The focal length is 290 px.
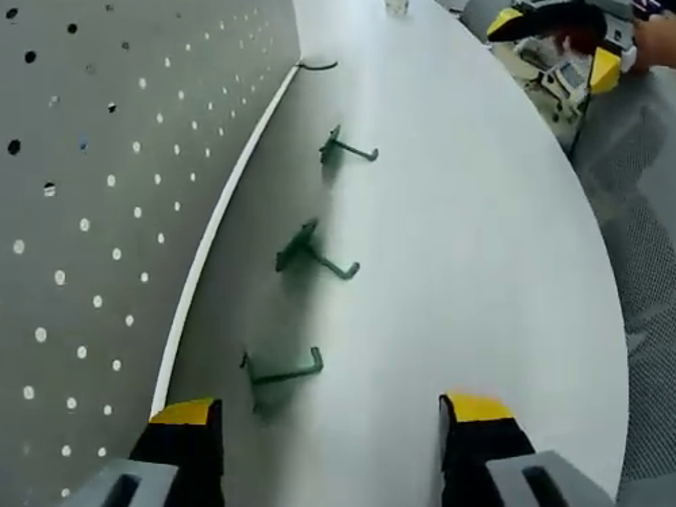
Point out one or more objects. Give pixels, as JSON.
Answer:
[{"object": "grey pegboard", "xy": [54, 166]}, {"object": "mesh office chair", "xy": [663, 288]}, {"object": "dark ring", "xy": [317, 65]}, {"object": "small cup", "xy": [396, 2]}]

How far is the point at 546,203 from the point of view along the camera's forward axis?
0.689ft

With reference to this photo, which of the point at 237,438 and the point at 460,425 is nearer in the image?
the point at 460,425

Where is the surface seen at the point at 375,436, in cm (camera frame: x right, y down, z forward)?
(2.1, 9.9, 13.3)

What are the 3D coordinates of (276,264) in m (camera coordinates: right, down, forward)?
(-0.041, 0.007, 0.190)

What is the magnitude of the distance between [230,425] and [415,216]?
0.616ft

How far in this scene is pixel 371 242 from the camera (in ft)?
0.641

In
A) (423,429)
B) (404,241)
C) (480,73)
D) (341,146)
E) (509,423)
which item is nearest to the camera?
(509,423)

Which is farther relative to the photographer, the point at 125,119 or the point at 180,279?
the point at 180,279

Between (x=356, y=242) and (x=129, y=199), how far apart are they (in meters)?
0.145

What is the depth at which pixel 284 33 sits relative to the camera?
0.284 metres

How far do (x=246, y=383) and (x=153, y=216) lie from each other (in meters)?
0.111

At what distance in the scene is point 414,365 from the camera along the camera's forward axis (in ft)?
0.500

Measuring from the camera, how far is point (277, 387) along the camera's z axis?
149mm

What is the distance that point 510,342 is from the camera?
153mm

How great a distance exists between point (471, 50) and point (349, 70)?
293 millimetres

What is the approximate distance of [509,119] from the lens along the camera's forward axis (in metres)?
0.279

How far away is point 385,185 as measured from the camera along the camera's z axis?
0.222 metres
